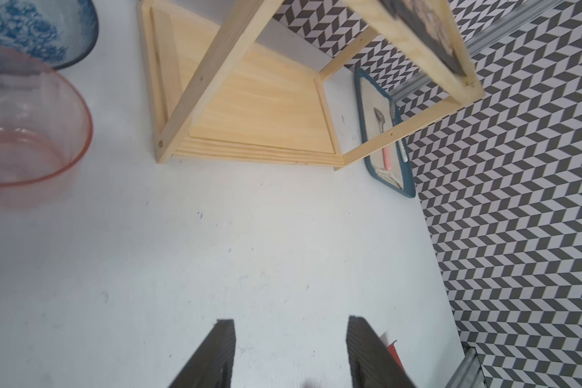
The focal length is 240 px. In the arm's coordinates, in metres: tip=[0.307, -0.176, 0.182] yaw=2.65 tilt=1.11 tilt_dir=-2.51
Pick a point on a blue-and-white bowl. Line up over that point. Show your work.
Blue-and-white bowl: pixel (14, 1)
Spot straight below the gripper: (154, 321)
Gap right in the image ≈ -0.156 m
Gap up in the image ≈ 0.208 m
Image right, in the arm's axes = (cos(yaw), sin(yaw)) = (cos(2.65), sin(2.65)) = (-0.882, 0.472)
Image up, in the arm's axes = (-sin(yaw), cos(yaw)) = (-0.472, -0.882)
Move = gap right × image right + gap up × image up = -0.156 × (-0.882, 0.472) + 0.208 × (-0.472, -0.882) = (0.039, -0.257) m
Target = tip + move = (0.307, -0.176) + (0.039, -0.257) = (0.346, -0.433) m
Length of the move = √(0.039² + (-0.257)²) = 0.260 m
Lined up already (within 0.02 m)? 0.260 ≥ 0.02, so no
